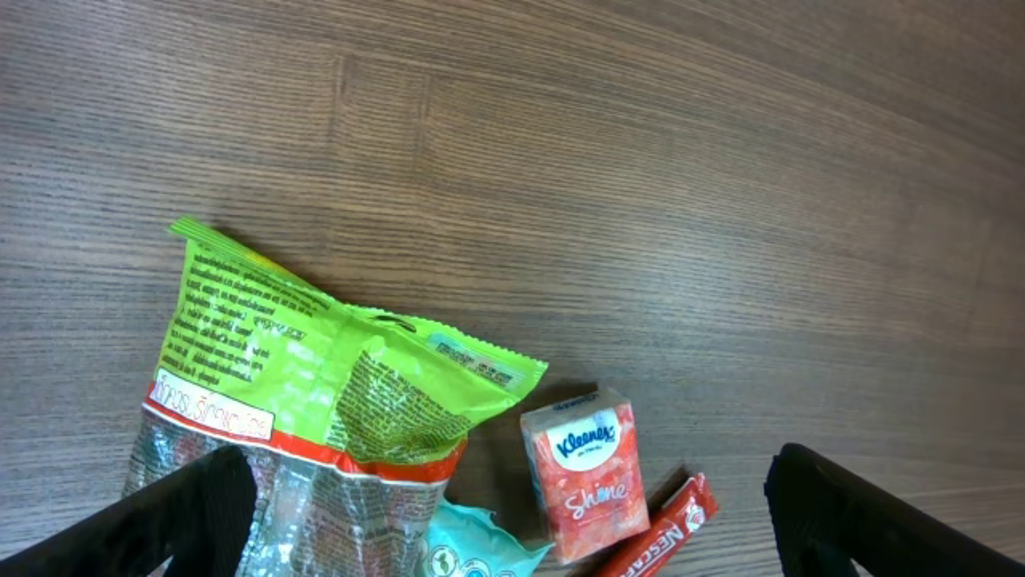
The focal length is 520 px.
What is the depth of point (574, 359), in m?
0.271
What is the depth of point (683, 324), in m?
0.295
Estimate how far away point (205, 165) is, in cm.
20.0
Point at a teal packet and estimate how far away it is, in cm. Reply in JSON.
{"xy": [471, 550], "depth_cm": 23.1}
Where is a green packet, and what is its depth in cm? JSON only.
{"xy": [346, 385], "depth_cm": 18.5}
